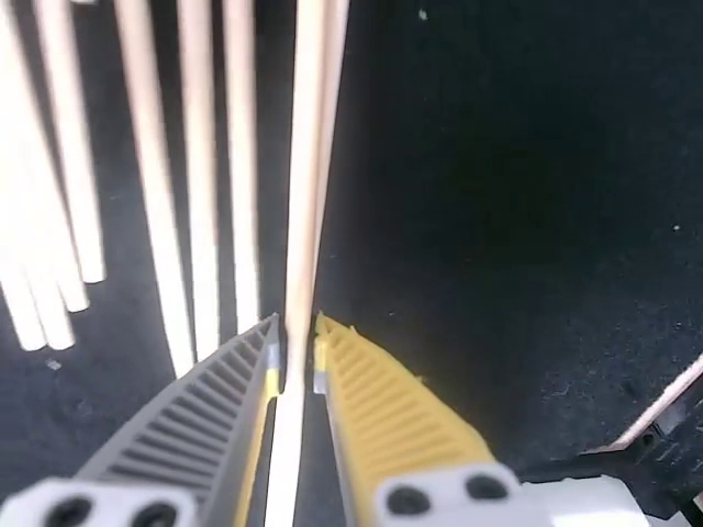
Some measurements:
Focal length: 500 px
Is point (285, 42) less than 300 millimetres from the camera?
yep
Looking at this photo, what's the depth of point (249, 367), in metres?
approximately 0.107 metres
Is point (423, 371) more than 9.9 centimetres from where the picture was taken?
yep
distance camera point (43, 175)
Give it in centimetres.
approximately 13.3 centimetres
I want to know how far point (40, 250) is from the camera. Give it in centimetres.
approximately 14.4 centimetres
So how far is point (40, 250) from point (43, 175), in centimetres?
approximately 2.4 centimetres
